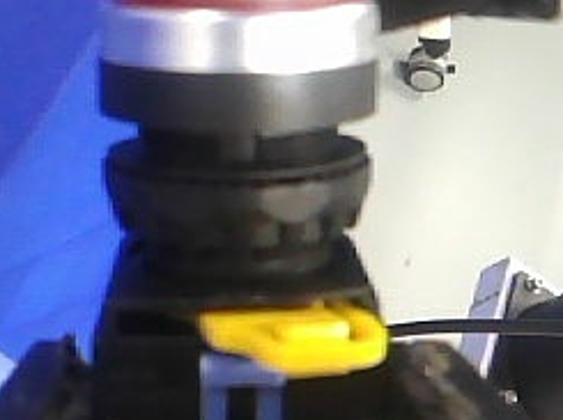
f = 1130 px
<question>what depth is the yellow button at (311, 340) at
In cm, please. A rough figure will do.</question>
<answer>About 11 centimetres.</answer>
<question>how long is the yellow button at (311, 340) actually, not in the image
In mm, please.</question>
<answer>About 18 millimetres.</answer>
